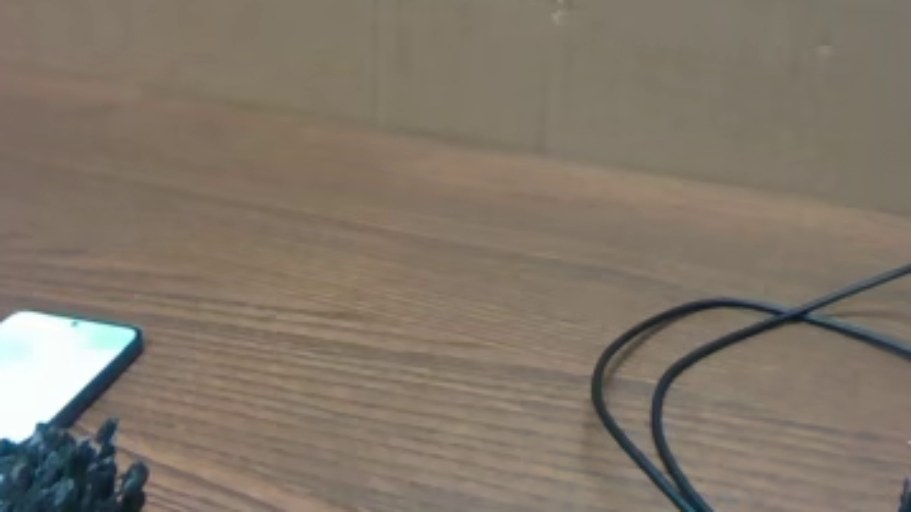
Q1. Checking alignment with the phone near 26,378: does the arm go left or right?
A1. From what I can see, left.

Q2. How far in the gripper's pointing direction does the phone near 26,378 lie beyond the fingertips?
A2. That'd be 0.228 m.

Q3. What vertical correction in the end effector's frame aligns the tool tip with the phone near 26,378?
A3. Shift 0.170 m down.

